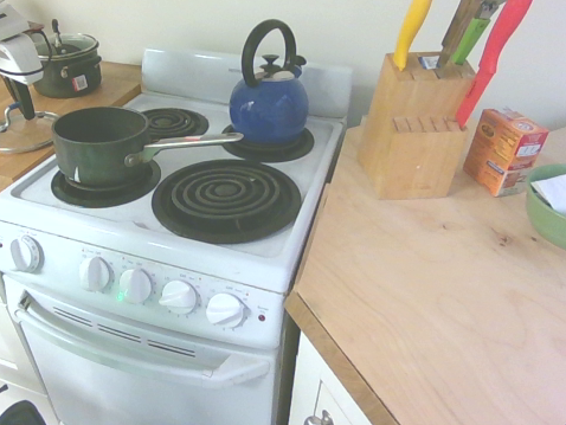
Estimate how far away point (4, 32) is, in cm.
73.3
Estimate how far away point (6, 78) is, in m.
0.847
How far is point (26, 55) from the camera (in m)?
0.761
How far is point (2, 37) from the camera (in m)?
0.735
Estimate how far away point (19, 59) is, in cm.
75.5
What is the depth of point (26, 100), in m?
0.872
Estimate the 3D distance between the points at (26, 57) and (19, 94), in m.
0.115
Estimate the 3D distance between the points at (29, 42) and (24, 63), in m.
0.036
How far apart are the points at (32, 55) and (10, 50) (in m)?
0.036
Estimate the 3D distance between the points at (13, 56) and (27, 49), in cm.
2.7
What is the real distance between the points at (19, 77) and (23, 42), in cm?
6.1
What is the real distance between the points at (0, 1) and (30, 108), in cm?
19.9
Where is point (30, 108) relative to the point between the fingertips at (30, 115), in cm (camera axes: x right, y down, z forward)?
0.7, -1.1, -1.6
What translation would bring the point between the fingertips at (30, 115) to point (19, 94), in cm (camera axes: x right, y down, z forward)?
0.0, -3.2, -4.7
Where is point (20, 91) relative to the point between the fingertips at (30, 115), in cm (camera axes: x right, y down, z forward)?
0.3, -3.6, -4.8
